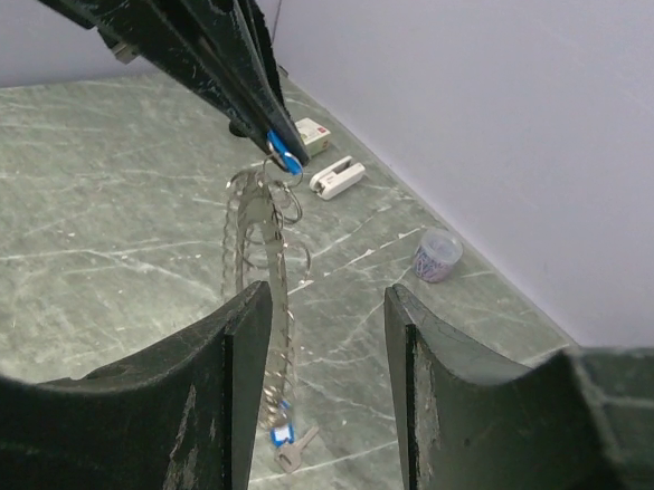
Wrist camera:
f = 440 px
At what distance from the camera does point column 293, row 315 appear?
about 0.532 metres
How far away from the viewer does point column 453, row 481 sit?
about 0.071 metres
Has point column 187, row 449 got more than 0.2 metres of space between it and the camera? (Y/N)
N
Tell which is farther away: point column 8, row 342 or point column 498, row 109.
point column 498, row 109
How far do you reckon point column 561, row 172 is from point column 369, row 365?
about 0.369 metres
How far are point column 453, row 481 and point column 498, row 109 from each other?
about 0.641 metres
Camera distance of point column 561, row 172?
about 0.584 metres
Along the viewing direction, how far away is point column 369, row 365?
about 0.514 metres
